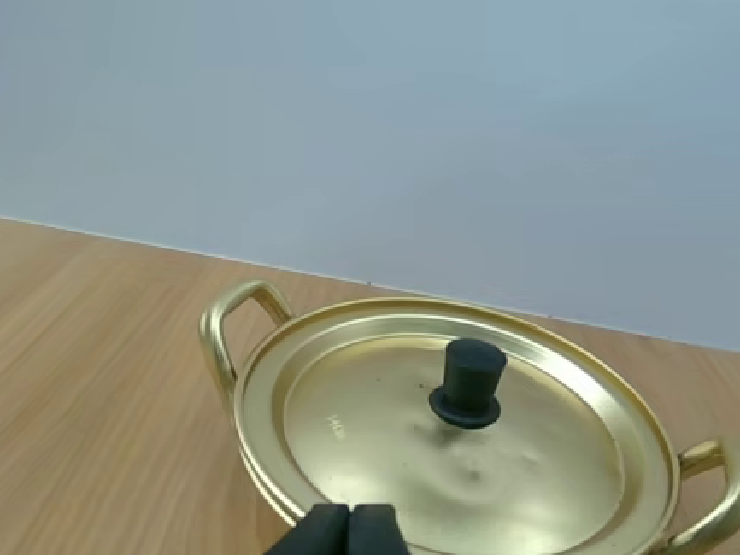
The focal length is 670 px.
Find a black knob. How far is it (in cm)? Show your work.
Pixel: (469, 381)
Endpoints: (459, 425), (480, 341)
Apparent size = sqrt((480 - 459)^2 + (425 - 341)^2) = 87 px
Actual size ≈ 3.2 cm
Depth = focal length * actual size / apparent size = 670 * 3.2 / 87 = 24.6 cm
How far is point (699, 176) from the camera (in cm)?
43.7
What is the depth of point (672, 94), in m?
0.409
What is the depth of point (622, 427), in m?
0.266
